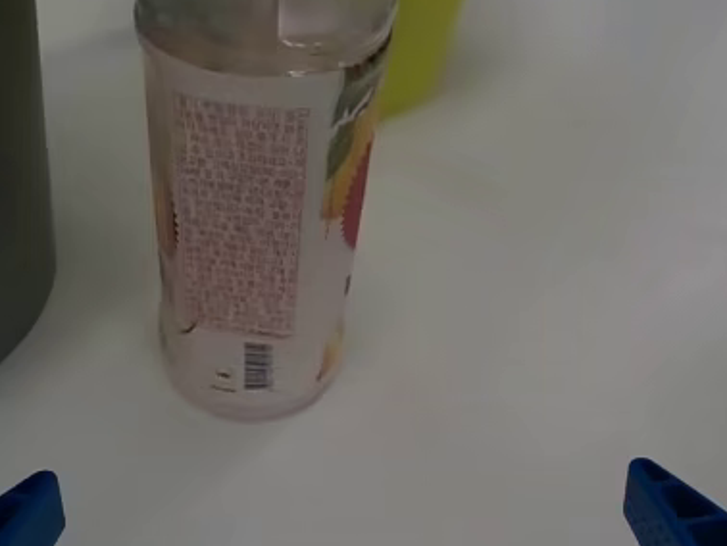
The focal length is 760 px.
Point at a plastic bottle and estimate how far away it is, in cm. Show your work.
Location: (264, 72)
Edge pixels: (143, 51), (389, 51)
Size in the image = 389 - 143 = 246 px
True size ≈ 6.1 cm
Depth = focal length × true size / size in the image = 760 × 6.1 / 246 = 18.8 cm
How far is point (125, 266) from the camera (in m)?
0.32
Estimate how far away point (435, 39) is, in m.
0.39
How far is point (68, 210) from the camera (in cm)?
33.5
